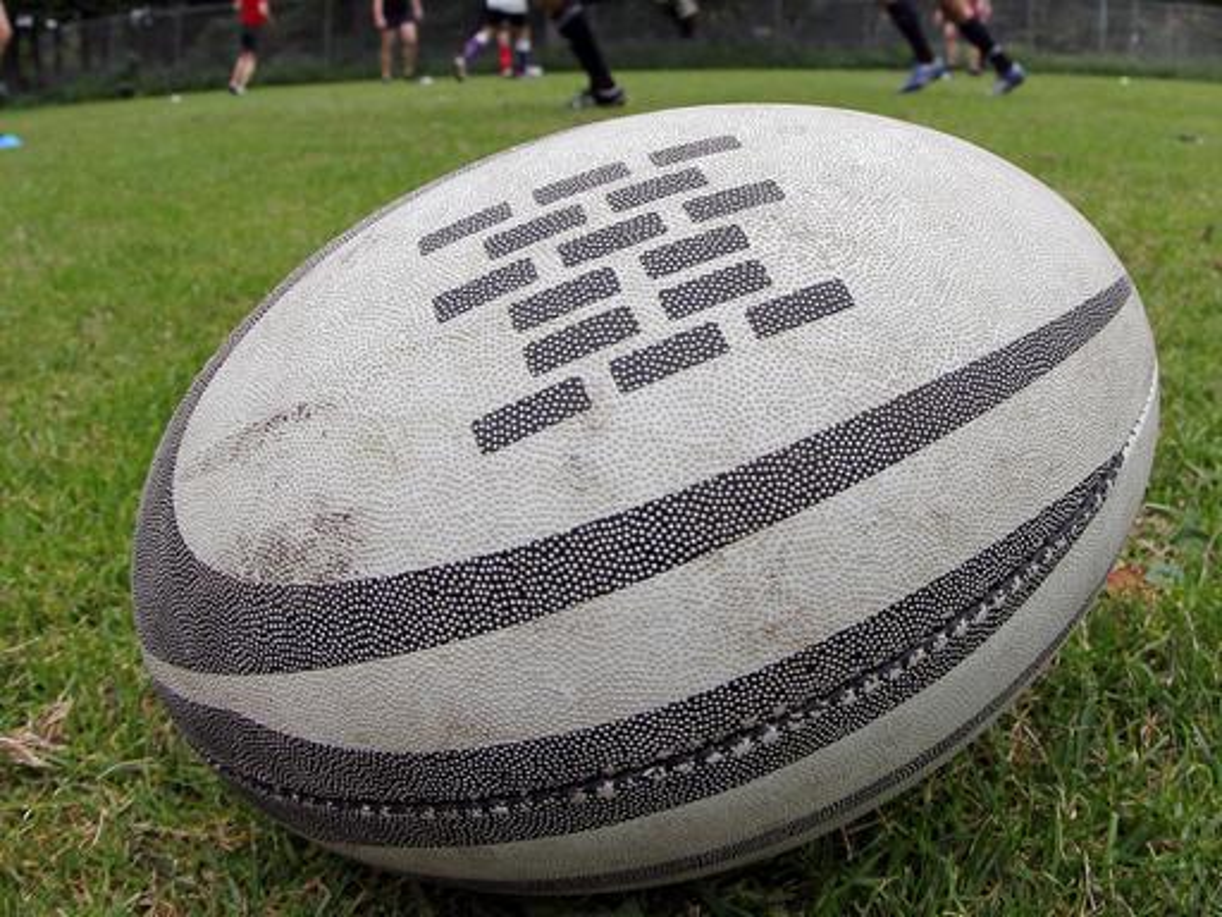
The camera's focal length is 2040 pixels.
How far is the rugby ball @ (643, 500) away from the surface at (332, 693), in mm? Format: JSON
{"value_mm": 93}
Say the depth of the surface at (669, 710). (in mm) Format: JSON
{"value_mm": 503}
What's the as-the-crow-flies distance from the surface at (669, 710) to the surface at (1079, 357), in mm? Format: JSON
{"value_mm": 155}
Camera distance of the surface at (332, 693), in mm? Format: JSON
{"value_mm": 516}
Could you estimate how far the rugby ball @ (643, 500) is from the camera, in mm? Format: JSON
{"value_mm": 502}
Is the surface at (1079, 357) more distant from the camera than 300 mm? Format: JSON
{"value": true}
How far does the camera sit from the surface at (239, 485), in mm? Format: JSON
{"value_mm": 540}
